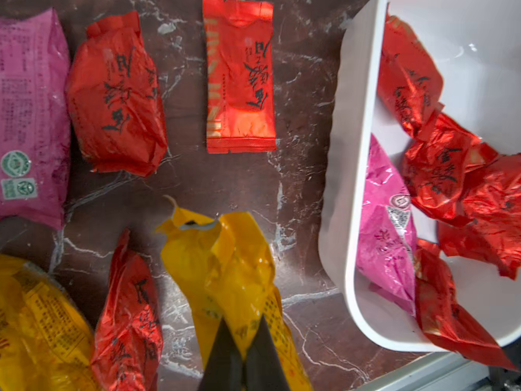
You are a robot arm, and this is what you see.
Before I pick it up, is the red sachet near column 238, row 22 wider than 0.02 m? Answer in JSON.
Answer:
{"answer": true}
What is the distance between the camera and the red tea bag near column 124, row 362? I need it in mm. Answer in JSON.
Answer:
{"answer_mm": 141}
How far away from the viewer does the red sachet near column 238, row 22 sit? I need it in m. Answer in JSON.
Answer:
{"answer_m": 0.20}
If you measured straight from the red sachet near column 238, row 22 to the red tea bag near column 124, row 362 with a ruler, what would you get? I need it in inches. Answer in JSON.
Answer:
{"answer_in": 9}
